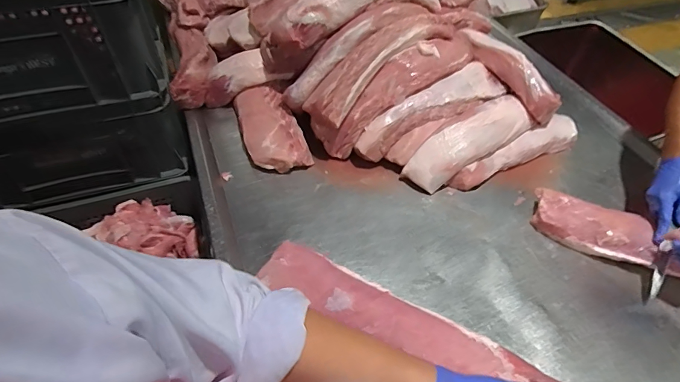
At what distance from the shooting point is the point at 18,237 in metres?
0.249

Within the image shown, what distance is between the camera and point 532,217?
3.020 ft

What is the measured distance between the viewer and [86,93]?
0.809 m

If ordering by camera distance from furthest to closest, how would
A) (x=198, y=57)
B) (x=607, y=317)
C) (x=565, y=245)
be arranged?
(x=198, y=57)
(x=565, y=245)
(x=607, y=317)

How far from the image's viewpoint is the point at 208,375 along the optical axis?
373 mm

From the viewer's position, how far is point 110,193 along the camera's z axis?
3.299ft

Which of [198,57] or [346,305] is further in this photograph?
[198,57]

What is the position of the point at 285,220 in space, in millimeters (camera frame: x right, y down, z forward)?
(-118, 63, 879)

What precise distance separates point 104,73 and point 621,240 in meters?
1.093

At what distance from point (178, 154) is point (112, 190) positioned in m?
0.178

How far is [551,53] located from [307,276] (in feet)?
5.323

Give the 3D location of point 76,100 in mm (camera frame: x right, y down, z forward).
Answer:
(-527, -181, 813)

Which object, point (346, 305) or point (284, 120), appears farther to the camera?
point (284, 120)

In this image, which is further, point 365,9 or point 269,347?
point 365,9

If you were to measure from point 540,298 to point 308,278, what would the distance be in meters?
0.456

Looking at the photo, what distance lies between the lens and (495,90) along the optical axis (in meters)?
1.038

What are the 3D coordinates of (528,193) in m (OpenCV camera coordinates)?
(0.456, 0.005, 0.980)

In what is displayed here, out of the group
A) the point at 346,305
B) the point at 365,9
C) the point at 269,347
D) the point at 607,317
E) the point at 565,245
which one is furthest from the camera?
the point at 365,9

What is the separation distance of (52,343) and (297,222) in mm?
647

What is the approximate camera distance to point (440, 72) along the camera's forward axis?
3.247 ft

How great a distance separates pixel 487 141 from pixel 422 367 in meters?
0.679

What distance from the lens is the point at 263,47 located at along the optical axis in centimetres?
104.7

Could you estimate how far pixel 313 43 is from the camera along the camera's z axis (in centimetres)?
100.3
